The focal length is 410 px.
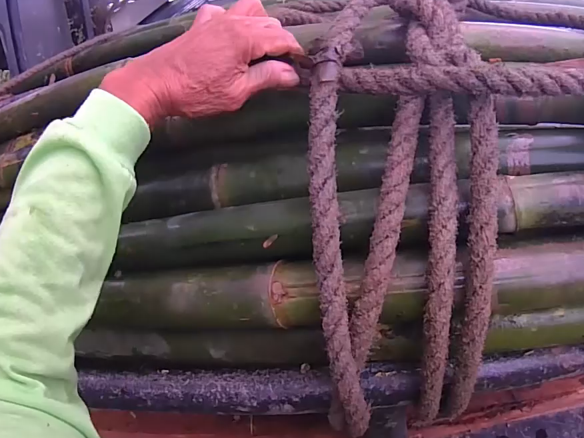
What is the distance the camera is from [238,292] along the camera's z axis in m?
0.33

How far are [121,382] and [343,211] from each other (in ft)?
1.01

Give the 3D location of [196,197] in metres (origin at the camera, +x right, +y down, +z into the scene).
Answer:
(-0.092, -0.020, 0.385)

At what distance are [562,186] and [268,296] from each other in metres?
0.24

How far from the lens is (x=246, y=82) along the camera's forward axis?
28.5cm

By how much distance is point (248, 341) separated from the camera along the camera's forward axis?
371 mm

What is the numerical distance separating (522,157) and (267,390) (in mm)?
308

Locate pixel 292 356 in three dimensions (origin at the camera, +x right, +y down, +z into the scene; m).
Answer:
(-0.003, 0.125, 0.365)

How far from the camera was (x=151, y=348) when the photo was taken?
15.96 inches

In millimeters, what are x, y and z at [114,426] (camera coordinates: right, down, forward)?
(-303, 312, 551)

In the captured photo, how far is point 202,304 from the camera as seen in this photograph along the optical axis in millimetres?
345

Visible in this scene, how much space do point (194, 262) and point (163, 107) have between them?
14.2 cm

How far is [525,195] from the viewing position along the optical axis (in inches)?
10.37

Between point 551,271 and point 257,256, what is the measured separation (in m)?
0.23

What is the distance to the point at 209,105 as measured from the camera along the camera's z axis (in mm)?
280

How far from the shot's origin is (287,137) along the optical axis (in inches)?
14.20

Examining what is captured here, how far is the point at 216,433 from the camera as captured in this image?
53.0 cm
